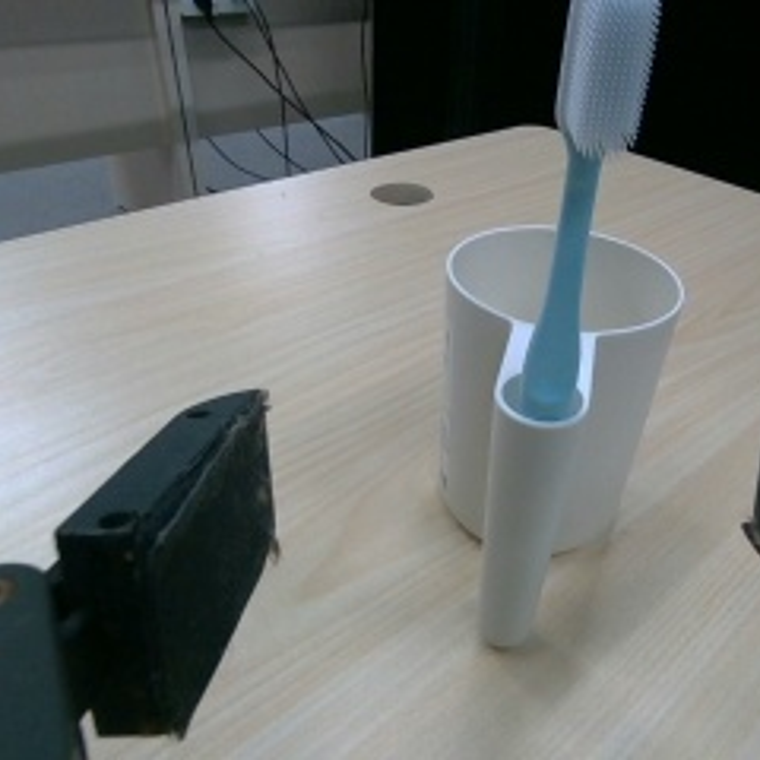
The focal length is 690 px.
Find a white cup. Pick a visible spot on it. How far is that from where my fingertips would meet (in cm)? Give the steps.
Where the fingertips would meet: at (521, 426), depth ≈ 11.4 cm
White cup: at (533, 473), depth ≈ 16.2 cm
Ahead = object depth - fingertip depth = 16.2 - 11.4 = 4.8 cm
Right of the fingertips ≈ 0.7 cm
Down from the fingertips ≈ 1.4 cm
Total distance = sqrt(ahead^2 + right^2 + down^2) = sqrt(4.8^2 + 0.7^2 + 1.4^2) = 5.0 cm
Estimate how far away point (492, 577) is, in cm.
19.3
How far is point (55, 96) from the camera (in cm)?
126.8
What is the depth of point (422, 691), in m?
0.20
